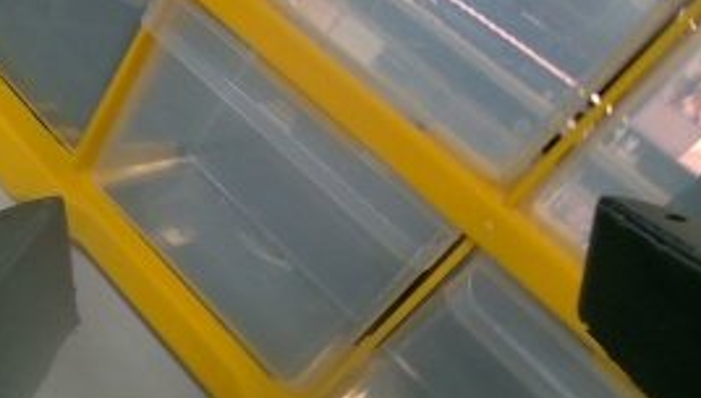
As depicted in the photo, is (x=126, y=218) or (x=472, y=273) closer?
(x=472, y=273)

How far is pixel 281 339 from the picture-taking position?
0.184 metres

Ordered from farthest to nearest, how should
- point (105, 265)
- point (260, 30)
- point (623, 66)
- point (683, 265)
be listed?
1. point (105, 265)
2. point (260, 30)
3. point (623, 66)
4. point (683, 265)

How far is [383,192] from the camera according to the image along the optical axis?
0.160 meters

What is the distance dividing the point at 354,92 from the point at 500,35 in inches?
1.57

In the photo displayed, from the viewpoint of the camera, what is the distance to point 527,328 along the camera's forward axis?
0.148 m

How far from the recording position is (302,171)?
0.555ft

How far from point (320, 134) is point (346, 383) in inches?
3.03

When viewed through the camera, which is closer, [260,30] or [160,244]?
[260,30]

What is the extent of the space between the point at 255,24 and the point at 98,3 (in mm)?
70

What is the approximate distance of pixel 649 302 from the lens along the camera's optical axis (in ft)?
0.279

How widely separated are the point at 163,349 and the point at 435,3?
0.477 feet

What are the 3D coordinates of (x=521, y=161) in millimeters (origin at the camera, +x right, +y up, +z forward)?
(43, 10, 151)

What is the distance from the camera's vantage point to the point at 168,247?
7.66 inches

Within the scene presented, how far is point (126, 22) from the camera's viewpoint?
0.186 m

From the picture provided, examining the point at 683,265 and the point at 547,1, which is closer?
the point at 683,265

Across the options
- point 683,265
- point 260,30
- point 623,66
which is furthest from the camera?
point 260,30

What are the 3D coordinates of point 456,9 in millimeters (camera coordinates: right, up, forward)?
(27, 50, 152)

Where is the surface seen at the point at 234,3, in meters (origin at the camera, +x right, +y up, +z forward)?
(-0.035, 0.058, 0.165)

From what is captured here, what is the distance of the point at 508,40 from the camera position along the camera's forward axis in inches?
5.86

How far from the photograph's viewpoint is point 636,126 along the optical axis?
14.1 cm

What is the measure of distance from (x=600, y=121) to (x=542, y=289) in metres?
0.043

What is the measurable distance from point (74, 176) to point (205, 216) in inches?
2.18
